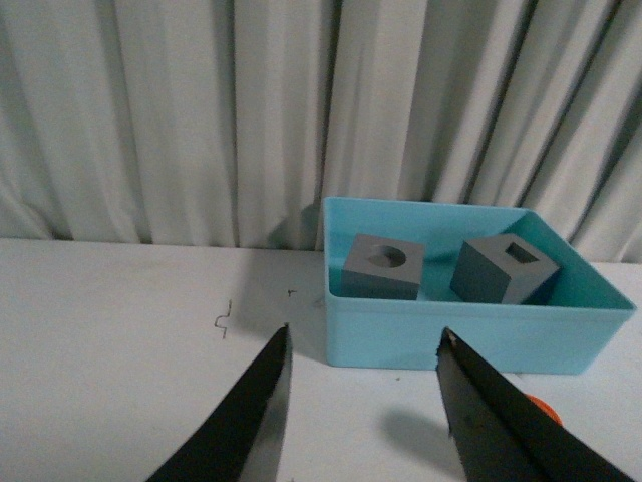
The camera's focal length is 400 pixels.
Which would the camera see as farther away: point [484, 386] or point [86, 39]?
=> Point [86, 39].
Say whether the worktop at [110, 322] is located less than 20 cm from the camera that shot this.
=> No.
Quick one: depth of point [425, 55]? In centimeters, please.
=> 49.5 cm.
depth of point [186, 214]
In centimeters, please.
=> 60.2 cm.
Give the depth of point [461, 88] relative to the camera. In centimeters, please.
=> 51.3 cm.
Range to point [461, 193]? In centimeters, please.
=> 59.6 cm.
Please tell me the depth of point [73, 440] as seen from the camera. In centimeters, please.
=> 35.3 cm.
